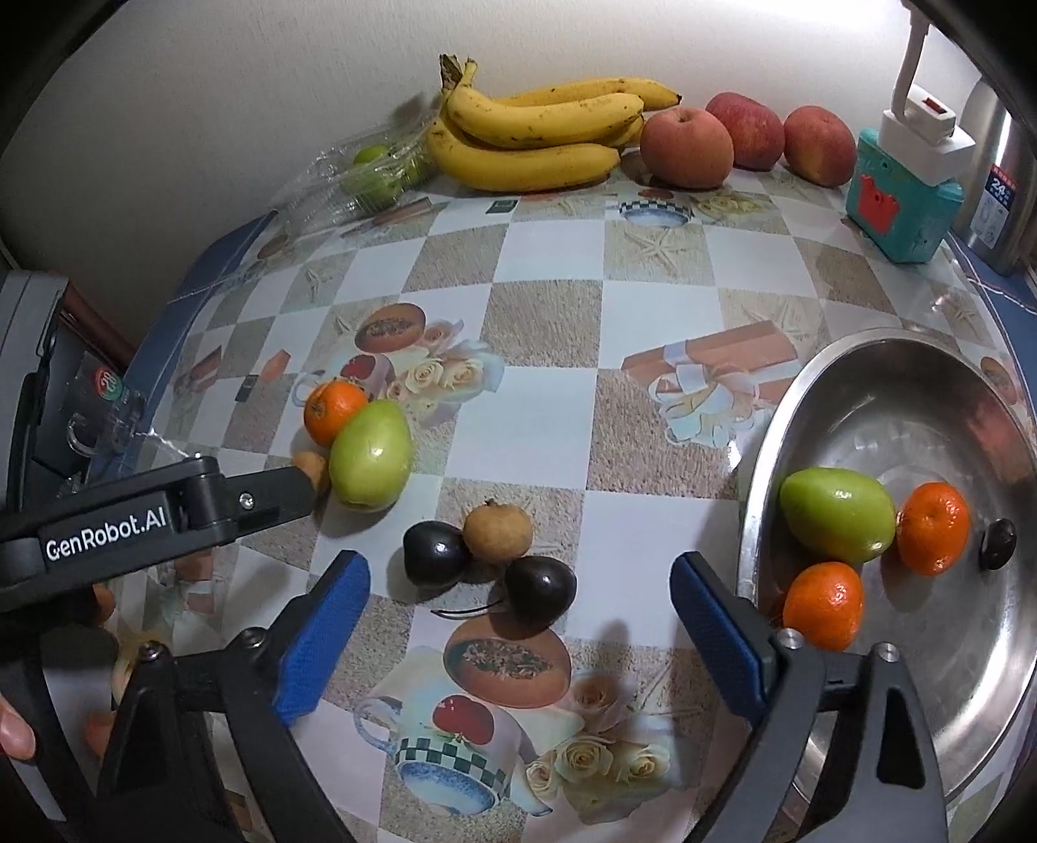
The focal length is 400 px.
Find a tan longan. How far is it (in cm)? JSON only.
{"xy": [497, 531], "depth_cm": 14.7}
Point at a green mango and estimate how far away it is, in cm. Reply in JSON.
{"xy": [836, 513], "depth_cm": 10.7}
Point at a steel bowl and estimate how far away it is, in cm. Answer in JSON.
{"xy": [842, 362], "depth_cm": 12.9}
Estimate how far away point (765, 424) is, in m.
0.16
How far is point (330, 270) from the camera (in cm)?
29.2
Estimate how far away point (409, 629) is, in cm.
16.0
